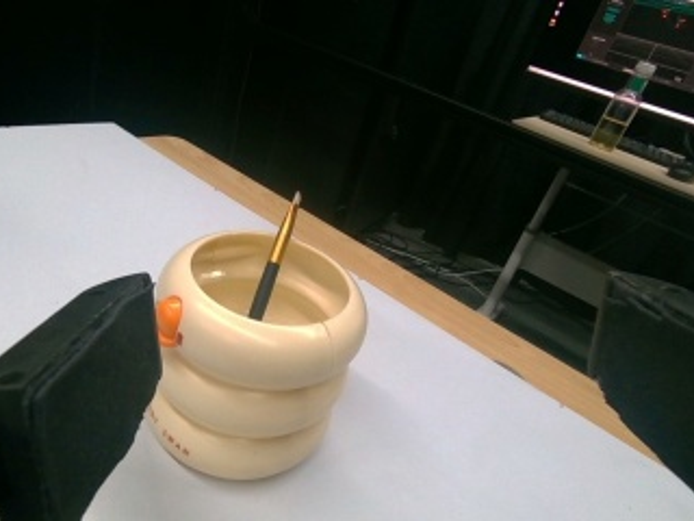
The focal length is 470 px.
Prompt: Could you tell me how far apart the point at (267, 70) and the point at (369, 407) really are?
Response: My estimate is 4.7 ft.

Prompt: Check which of the point at (267, 70) and the cream ribbed holder seen at (252, 350) is farther from the camera.
Response: My answer is the point at (267, 70).

Prompt: Find the depth of the bottle seen at (621, 103).
Response: It's 3.8 ft away.

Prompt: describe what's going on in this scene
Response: a cream ringed pot with a thin black and gold brush-like stick in it sits on a white-covered table, between two dark gripper fingers. behind it, a dark area holds another desk with a bottle, a keyboard and a lit screen. some cables are visible on the floor under that desk.

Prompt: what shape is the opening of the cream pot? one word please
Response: round

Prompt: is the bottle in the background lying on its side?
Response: no, it's standing upright

